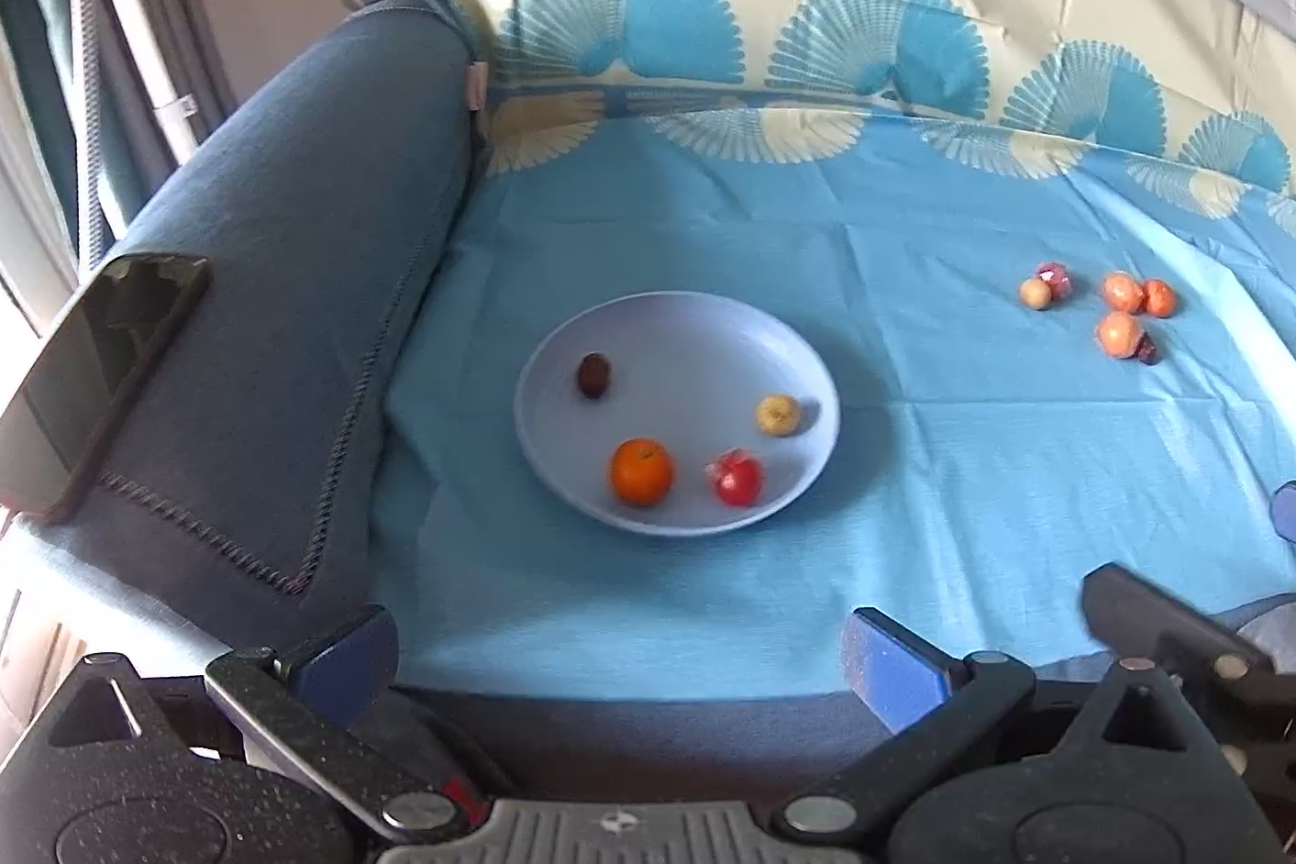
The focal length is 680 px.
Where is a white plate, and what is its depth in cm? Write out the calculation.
Location: (692, 359)
Edges: (515, 414), (839, 414)
Apparent size = 839 − 515 = 324 px
Physical size ≈ 19.8 cm
Depth = focal length × physical size ÷ apparent size = 680 × 19.8 ÷ 324 = 41.6 cm
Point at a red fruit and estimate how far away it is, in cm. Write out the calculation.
Location: (737, 478)
Edges: (726, 452), (750, 504)
Apparent size = √((750 − 726)² + (504 − 452)²) = 57 px
Physical size ≈ 3.2 cm
Depth = focal length × physical size ÷ apparent size = 680 × 3.2 ÷ 57 = 38.2 cm
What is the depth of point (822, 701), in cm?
31.9
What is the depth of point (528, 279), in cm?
53.2
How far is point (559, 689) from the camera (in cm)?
32.8
